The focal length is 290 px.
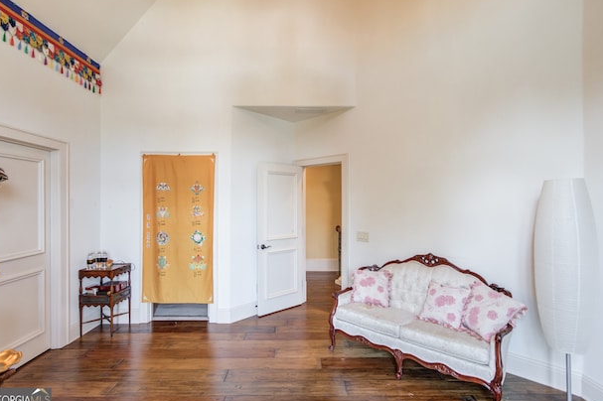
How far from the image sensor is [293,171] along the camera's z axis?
14.3 ft

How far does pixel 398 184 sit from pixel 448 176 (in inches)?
21.9

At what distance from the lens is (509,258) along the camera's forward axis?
260 centimetres

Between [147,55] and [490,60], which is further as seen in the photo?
[147,55]

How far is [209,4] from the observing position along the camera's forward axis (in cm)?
363

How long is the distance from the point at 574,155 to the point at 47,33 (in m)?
4.99

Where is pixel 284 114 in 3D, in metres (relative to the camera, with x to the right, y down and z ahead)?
(-0.24, -1.24, 4.12)

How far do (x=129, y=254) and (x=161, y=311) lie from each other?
999mm

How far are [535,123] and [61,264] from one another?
191 inches

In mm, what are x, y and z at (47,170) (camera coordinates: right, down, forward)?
(-2680, -322, 3071)

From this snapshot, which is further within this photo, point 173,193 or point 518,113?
point 173,193

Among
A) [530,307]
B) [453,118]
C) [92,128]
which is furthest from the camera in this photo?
[92,128]

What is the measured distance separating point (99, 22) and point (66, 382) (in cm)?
365

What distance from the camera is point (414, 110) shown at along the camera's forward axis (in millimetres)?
3224

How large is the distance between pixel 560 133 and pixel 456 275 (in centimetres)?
149

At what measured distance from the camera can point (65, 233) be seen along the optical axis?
317 centimetres

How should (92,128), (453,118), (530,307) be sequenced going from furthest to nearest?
1. (92,128)
2. (453,118)
3. (530,307)

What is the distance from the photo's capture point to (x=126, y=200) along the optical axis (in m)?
3.71

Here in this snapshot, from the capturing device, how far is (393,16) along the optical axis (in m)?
3.40

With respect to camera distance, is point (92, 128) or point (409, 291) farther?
point (92, 128)

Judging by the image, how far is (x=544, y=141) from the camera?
2.39 metres

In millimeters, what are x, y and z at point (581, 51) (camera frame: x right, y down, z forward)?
(2225, -1187, 2227)

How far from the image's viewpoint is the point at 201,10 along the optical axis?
3636mm
